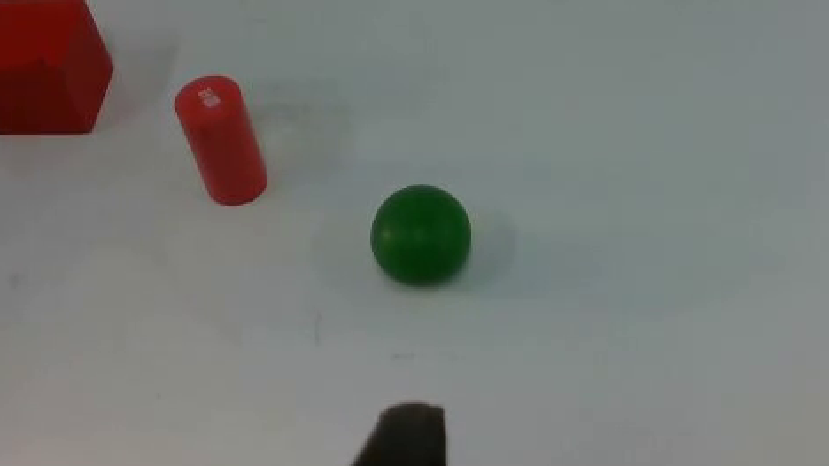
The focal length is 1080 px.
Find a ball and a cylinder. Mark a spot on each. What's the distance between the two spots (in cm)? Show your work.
Ball: pixel (420, 234), depth ≈ 45.5 cm
Cylinder: pixel (224, 140), depth ≈ 47.7 cm
Difference in the image plane ≈ 9.7 cm
Depth difference = 47.7 − 45.5 = 2.2 cm
Total distance = √(difference in the image plane² + depth difference²) = √(9.7² + 2.2²) = 9.9 cm
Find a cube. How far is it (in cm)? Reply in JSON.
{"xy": [34, 66], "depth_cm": 50.8}
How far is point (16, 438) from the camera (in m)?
0.435
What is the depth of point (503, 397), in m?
0.439
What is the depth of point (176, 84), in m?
0.566
